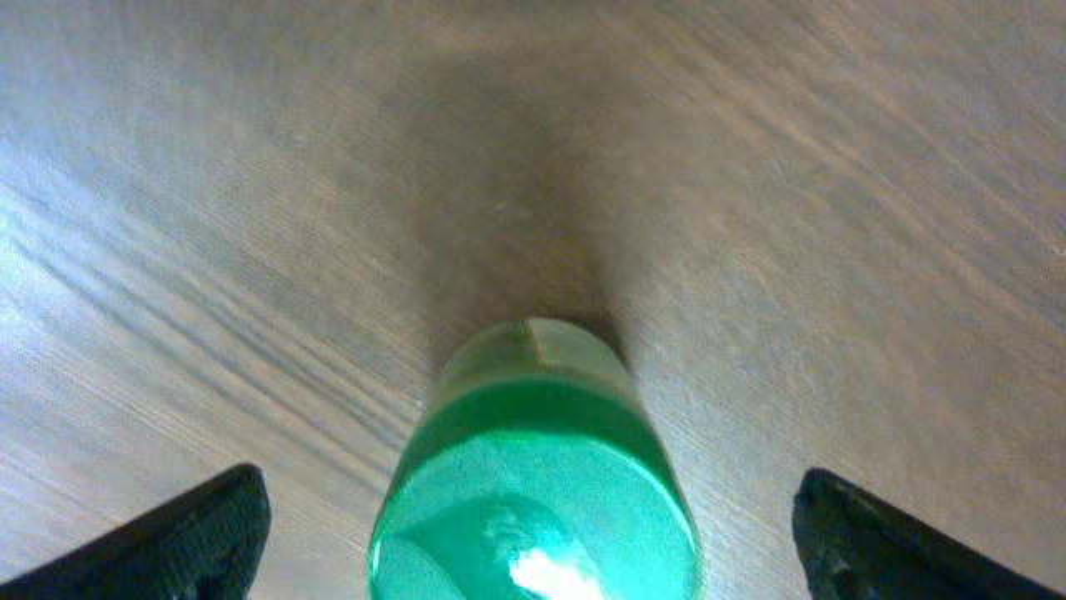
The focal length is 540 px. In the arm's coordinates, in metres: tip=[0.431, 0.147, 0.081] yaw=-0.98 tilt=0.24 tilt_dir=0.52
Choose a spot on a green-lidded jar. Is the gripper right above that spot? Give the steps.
Green-lidded jar: pixel (535, 510)
Spot straight below the gripper: (526, 477)
Offset right in the picture ≈ 0.002 m
Offset up in the picture ≈ -0.006 m
Picture right, in the arm's axes = (cos(yaw), sin(yaw)) = (cos(-0.98), sin(-0.98)) = (0.557, -0.830)
Picture up, in the arm's axes = (-sin(yaw), cos(yaw)) = (0.830, 0.557)
Move = offset right × picture right + offset up × picture up = 0.002 × (0.557, -0.830) + (-0.006) × (0.830, 0.557) = (-0.004, -0.005) m
Goal = tip + move = (0.431, 0.147) + (-0.004, -0.005) = (0.427, 0.142) m
Length of the move = √((-0.004)² + (-0.005)²) = 0.006 m
Lined up (within 0.02 m)? 0.006 < 0.02, so yes
